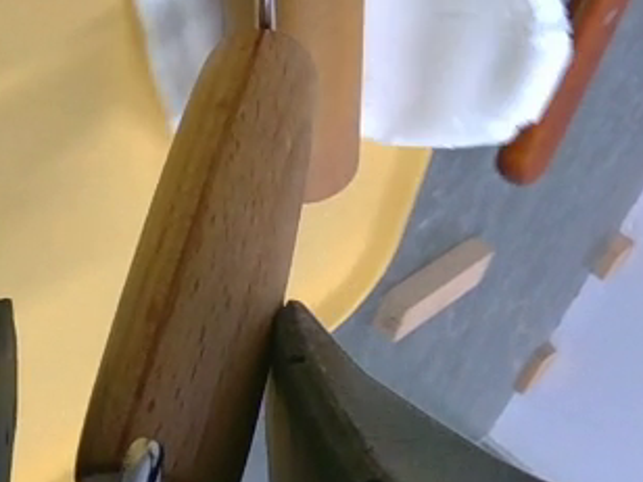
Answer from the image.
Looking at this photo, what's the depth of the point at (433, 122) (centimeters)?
That's 21.4 cm.
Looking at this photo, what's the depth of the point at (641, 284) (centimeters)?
That's 80.5 cm.
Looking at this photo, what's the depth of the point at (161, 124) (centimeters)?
That's 22.5 cm.
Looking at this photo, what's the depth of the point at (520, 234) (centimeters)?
That's 56.4 cm.
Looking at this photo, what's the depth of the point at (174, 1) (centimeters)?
That's 18.9 cm.
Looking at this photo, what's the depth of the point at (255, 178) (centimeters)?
That's 13.8 cm.
